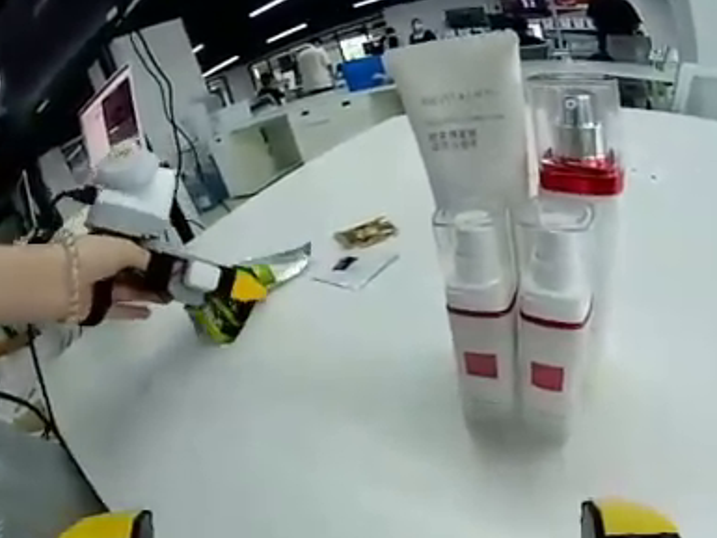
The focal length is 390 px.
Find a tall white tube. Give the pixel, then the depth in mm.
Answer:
[460, 125], 167 mm

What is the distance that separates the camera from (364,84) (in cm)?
272.1

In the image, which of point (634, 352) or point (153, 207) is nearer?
point (634, 352)

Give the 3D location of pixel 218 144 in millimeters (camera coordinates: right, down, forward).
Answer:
(-1319, -1238, 3497)

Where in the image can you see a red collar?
[581,179]

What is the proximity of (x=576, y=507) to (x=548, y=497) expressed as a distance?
1.5 centimetres

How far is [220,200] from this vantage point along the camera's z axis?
3.814 meters

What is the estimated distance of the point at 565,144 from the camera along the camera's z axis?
0.470 ft

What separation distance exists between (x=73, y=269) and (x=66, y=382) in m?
0.269

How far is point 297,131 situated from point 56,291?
3.008 meters

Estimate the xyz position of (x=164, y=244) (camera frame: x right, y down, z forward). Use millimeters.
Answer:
(-161, -26, 302)

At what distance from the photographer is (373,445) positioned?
207mm

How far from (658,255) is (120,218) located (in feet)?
1.479

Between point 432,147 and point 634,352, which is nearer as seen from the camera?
point 432,147

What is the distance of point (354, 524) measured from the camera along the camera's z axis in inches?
6.55

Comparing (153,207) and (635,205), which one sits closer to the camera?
(153,207)

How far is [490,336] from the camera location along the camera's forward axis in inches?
6.18

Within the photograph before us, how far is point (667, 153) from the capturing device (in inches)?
19.01

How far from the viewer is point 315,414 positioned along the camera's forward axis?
241 mm
